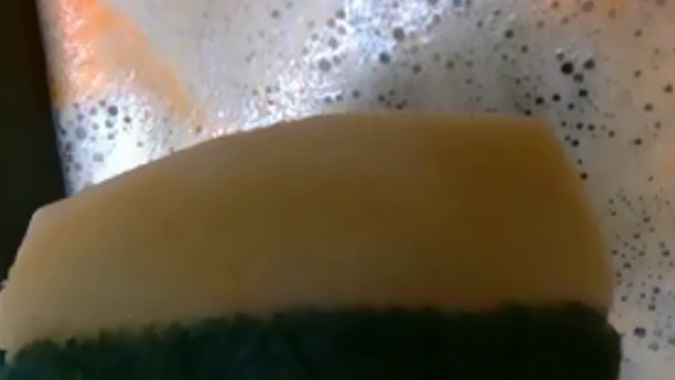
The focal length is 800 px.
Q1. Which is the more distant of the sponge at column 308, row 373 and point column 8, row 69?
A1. The farther one is point column 8, row 69.

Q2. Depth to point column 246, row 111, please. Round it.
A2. About 17 centimetres.

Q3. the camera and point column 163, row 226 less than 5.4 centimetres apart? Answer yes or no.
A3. No.

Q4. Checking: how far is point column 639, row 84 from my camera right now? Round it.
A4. I'd say 16 centimetres.

